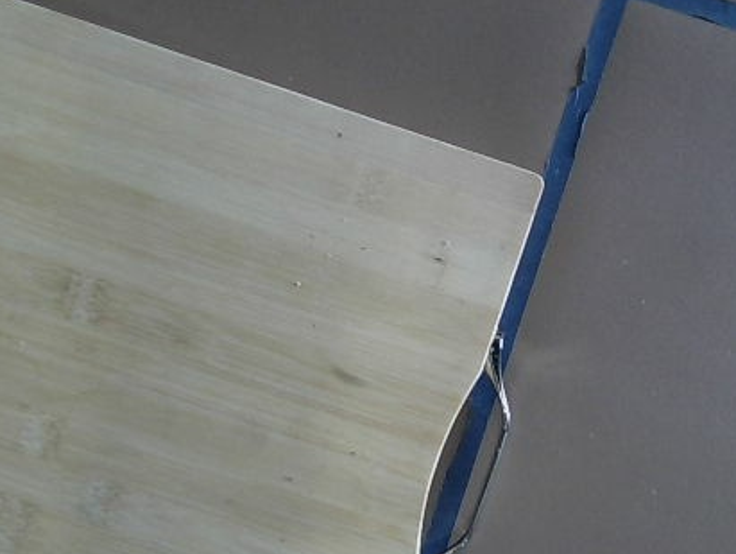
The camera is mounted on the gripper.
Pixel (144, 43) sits 0.342 metres from the camera.
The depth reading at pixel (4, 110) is 0.346 metres.
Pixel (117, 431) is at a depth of 0.343 metres.
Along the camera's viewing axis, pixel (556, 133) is 0.334 metres out.
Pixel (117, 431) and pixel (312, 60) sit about 0.169 metres from each other.
